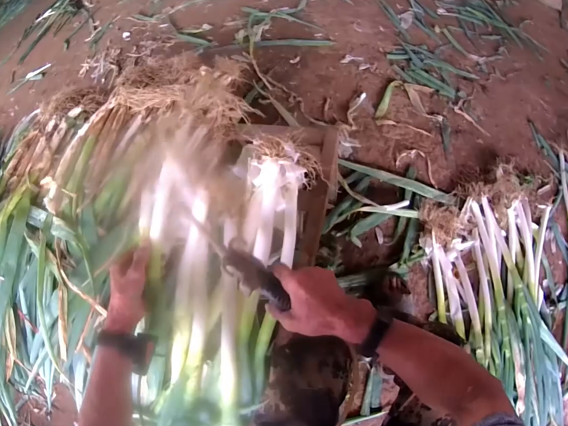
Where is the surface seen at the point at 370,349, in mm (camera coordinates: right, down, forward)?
(118, 172, 383)

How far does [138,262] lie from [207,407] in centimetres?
31.5

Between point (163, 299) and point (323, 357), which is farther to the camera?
point (163, 299)

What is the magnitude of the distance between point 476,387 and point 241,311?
0.385m

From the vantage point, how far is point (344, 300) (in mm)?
408

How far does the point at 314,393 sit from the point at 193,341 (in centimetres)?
23.6

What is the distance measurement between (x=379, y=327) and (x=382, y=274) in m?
0.518

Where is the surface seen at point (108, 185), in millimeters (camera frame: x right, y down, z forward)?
(-372, -59, 621)

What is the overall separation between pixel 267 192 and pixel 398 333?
0.952 ft

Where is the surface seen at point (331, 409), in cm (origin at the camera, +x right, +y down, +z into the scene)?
(8.7, 29.2, 42.6)

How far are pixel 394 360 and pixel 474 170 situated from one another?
33.13 inches

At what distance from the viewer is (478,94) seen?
1.079m

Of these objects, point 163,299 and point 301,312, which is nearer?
point 301,312

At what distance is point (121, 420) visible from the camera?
0.327 meters

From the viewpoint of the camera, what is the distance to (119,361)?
37.4cm

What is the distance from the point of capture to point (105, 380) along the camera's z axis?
34.1cm

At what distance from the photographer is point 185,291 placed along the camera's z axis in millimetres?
516

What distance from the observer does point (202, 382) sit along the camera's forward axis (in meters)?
0.533

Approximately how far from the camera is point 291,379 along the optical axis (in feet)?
1.390

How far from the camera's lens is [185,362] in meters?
0.522
